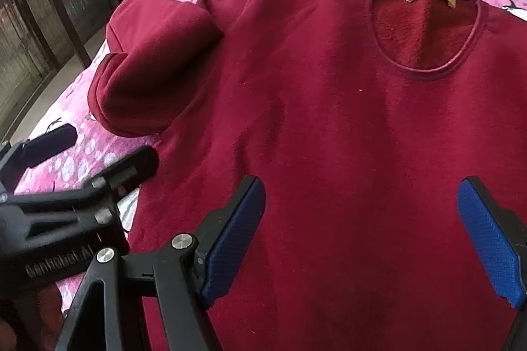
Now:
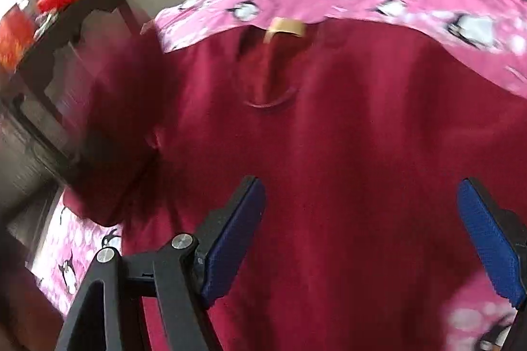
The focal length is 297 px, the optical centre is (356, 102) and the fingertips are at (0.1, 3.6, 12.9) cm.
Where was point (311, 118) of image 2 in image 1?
[473, 100]
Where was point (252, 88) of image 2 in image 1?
[395, 43]
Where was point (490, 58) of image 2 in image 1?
out of view
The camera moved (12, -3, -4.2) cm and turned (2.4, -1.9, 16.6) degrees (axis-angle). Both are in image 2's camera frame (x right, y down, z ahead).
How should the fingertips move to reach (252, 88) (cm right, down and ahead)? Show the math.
In image 1: (395, 43)
Lens distortion: small
With the camera's turn undone = (395, 43) rotated by (-2.4, 1.9, -16.6) degrees = (388, 45)
Disparity in x = 388 - 252 = 136 px
Pixels from centre = 388 - 356 = 32 px
Depth = (focal length * move right - pixels from centre * move ahead) / disparity = (297 * 12 - 32 * (-4.2)) / 136 = (3564 - (-134.4)) / 136 = 3698.4 / 136 = 27.2 cm
Right of the camera ~ -9.9 cm
Down from the camera ~ -1.4 cm
Offset = (right, down, depth) - fingertips = (-9.9, -1.4, 27.2) - (0.1, 3.6, 12.9) = (-10.0, -5.0, 14.3) cm
Between the fingers? no
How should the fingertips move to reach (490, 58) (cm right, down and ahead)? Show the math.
In image 1: out of view, so can't triangulate
Estimated depth ~ 24.7 cm
Right of the camera ~ 12.1 cm
Down from the camera ~ -4.1 cm
Offset = (right, down, depth) - fingertips = (12.1, -4.1, 24.7) - (0.1, 3.6, 12.9) = (12.0, -7.7, 11.8) cm
Between the fingers? no
